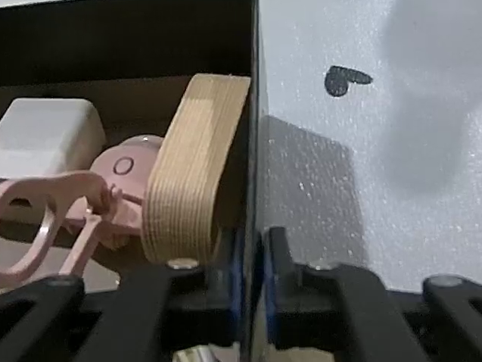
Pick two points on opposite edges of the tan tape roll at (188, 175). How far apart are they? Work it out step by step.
Actual size: about 2.4 cm
Edge pixels: (156, 160), (223, 175)
Size in pixels = sqrt((223 - 156)^2 + (175 - 160)^2) = 69 px
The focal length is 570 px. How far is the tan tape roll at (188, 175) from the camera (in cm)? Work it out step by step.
Distance = focal length * actual size / size in pixels = 570 * 2.4 / 69 = 19.8 cm
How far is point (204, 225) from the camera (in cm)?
17.6
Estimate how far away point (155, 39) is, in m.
0.24
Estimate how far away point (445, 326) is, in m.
0.07
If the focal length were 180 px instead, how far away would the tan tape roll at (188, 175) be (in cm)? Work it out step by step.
Distance = focal length * actual size / size in pixels = 180 * 2.4 / 69 = 6.3 cm
